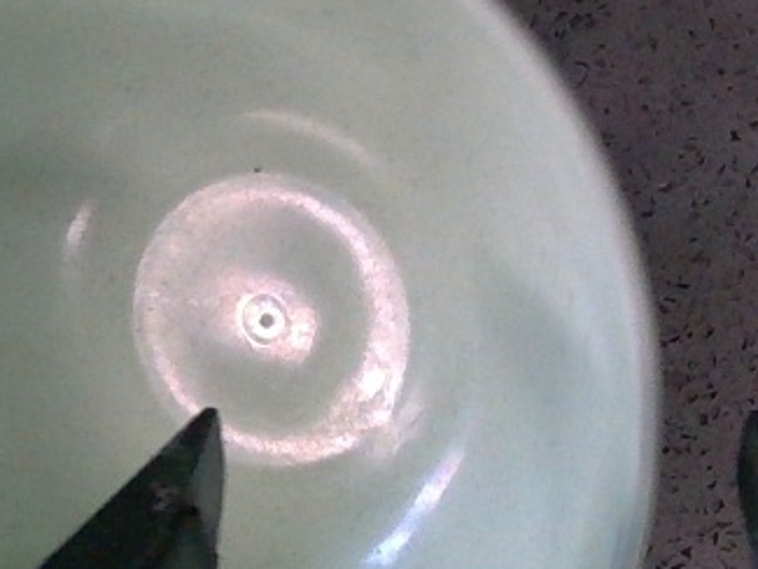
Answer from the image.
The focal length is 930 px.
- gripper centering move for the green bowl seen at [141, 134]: Left by 52 millimeters and up by 1 millimeter.
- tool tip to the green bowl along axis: 75 millimeters.
